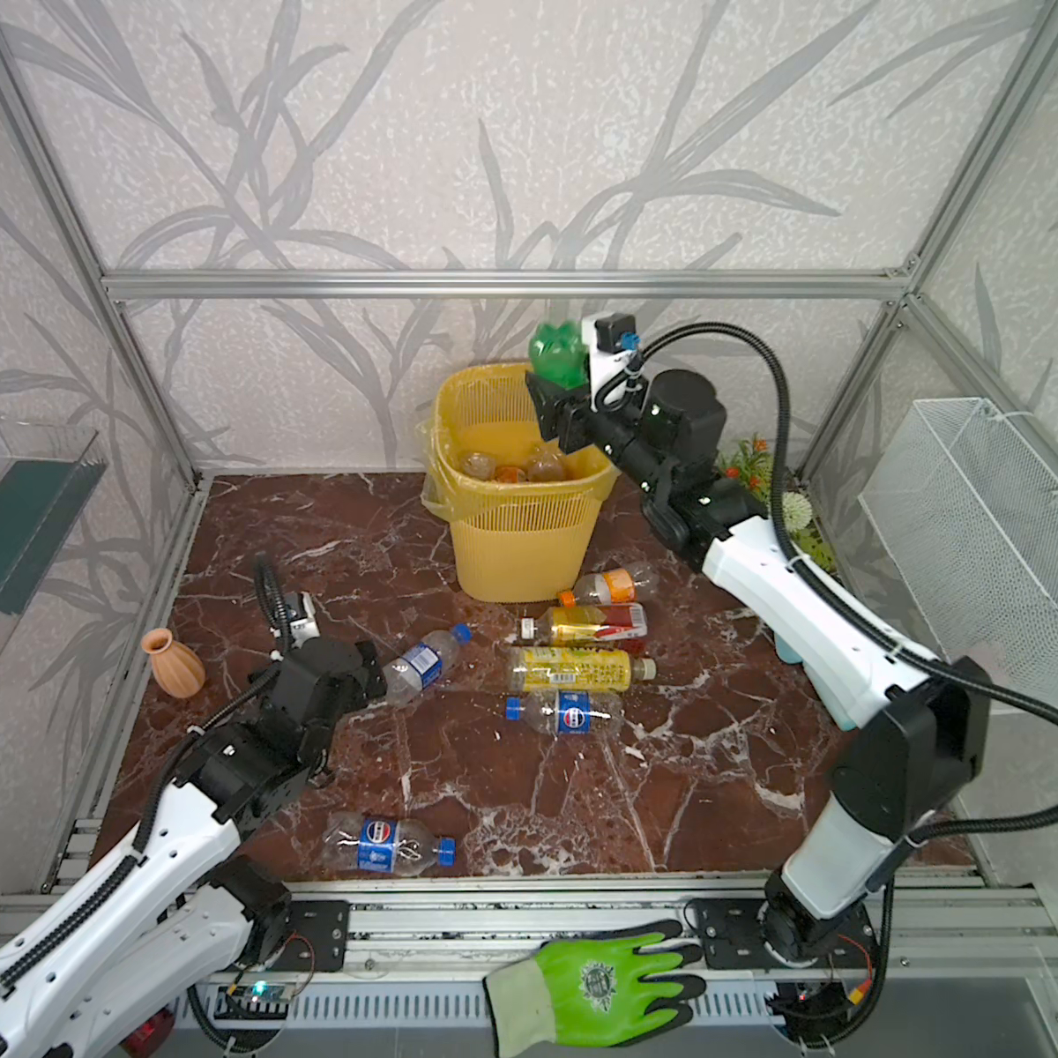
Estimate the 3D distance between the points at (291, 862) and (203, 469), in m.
0.755
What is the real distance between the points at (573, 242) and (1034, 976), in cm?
105.2
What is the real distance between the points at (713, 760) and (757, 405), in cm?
63.5
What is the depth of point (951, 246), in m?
0.902
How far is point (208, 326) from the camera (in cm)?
103.1
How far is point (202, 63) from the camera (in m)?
0.767
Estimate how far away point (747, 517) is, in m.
0.568
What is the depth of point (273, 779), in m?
0.528
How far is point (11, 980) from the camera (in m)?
0.411
